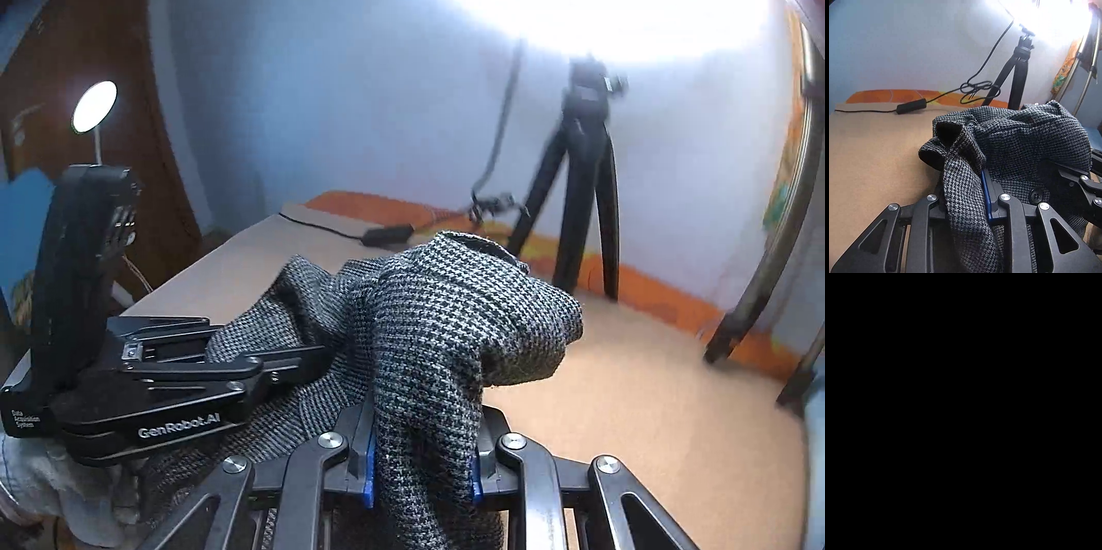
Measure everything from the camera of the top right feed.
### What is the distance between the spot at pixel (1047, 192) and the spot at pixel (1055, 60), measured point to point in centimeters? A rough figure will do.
39

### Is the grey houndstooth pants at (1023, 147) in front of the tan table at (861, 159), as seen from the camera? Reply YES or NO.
YES

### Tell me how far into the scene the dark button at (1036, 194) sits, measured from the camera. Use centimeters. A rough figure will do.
10

